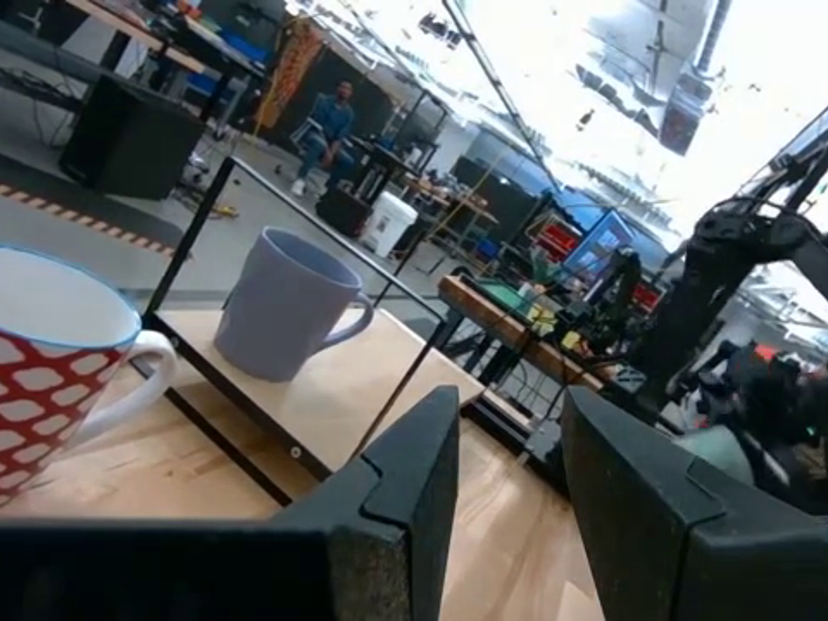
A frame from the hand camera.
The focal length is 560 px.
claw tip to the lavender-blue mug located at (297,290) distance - 31.9 centimetres.
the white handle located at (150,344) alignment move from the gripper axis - 17.7 centimetres left, 5.8 centimetres down.
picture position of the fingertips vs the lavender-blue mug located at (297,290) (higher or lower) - Lower.
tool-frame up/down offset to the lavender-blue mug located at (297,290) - 6.4 centimetres down.
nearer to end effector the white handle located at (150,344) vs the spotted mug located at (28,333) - The spotted mug.
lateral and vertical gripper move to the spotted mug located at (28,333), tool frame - 18.7 centimetres left, 2.7 centimetres down.
